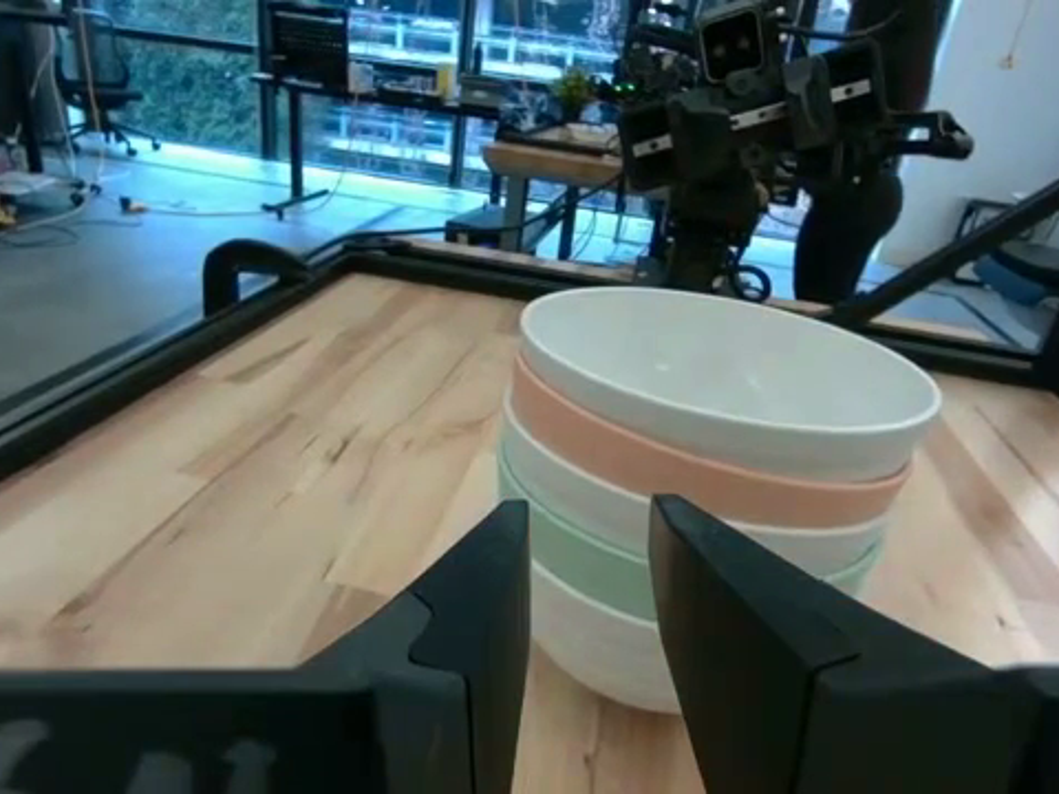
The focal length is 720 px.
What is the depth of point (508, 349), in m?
0.631
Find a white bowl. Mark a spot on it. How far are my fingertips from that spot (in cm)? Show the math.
Where the fingertips would meet: at (587, 529), depth ≈ 11.0 cm
White bowl: at (726, 376), depth ≈ 31.2 cm
Forward = object depth − fingertip depth = 31.2 − 11.0 = 20.2 cm
Right of the fingertips ≈ 8.0 cm
Down from the fingertips ≈ -3.1 cm
Total distance = √(forward² + right² + down²) = √(20.2² + 8.0² + (-3.1)²) = 21.9 cm
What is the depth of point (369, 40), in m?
3.793
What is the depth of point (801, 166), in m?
0.571
